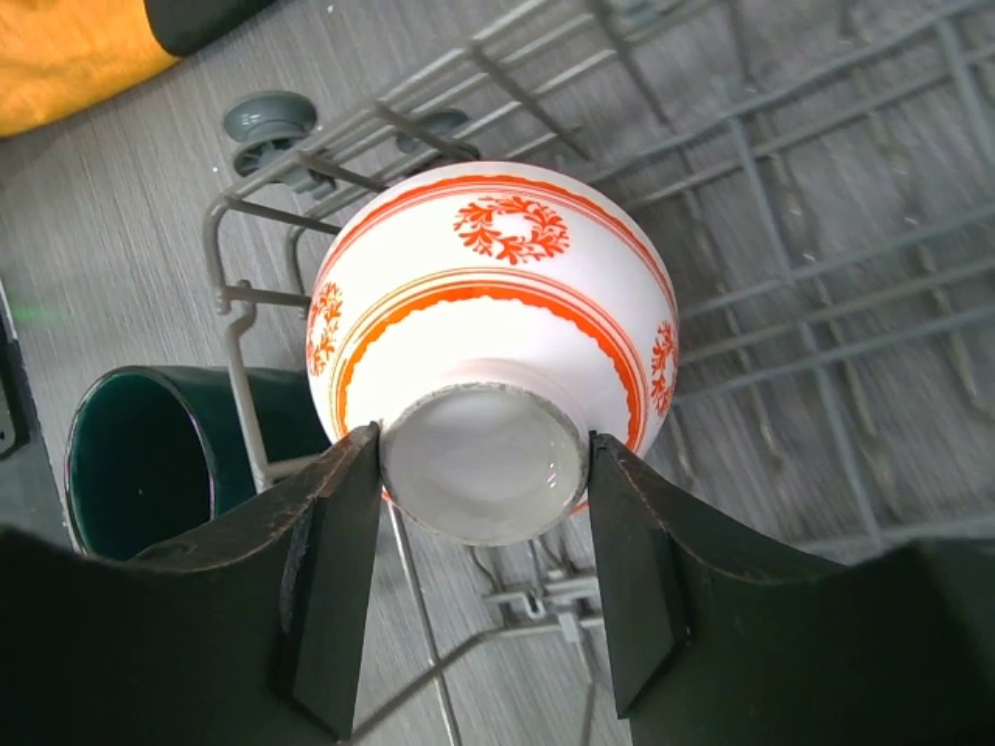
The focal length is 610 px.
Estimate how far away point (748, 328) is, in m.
0.205
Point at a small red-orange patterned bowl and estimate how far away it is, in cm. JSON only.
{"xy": [492, 319], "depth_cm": 13.6}
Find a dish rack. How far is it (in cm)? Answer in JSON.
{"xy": [816, 283], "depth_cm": 19.5}
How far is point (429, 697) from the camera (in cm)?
26.8
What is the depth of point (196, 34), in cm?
30.8
